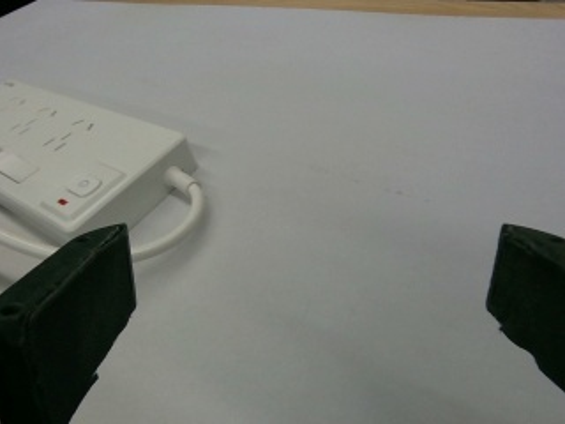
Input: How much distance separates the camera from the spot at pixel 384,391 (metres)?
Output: 0.136 m.
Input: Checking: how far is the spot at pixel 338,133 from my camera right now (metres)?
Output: 0.246 m.
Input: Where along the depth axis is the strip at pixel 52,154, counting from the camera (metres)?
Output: 0.227 m.
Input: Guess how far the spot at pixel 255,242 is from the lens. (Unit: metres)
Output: 0.192 m.
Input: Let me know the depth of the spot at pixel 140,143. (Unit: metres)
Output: 0.223 m.
